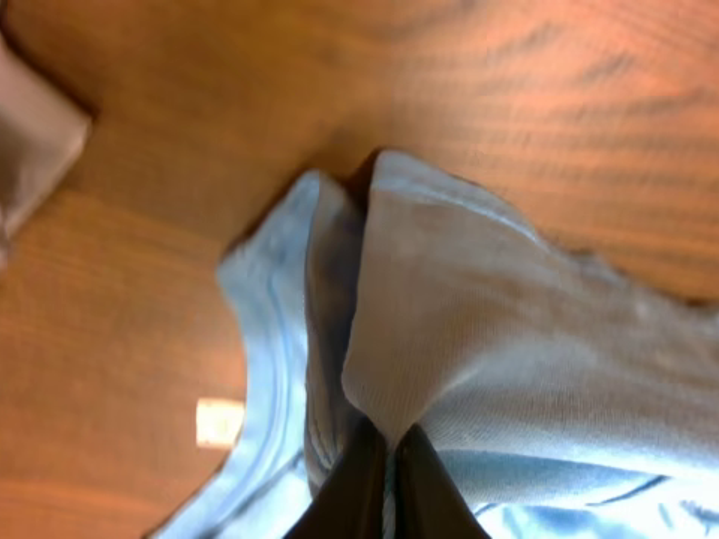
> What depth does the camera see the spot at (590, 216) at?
That's 0.194 m.
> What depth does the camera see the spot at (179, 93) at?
That's 0.184 m.
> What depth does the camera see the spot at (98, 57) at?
That's 0.180 m.
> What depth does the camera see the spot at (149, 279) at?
That's 0.214 m.
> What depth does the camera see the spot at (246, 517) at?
That's 0.268 m.
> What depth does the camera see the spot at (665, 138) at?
That's 0.181 m.
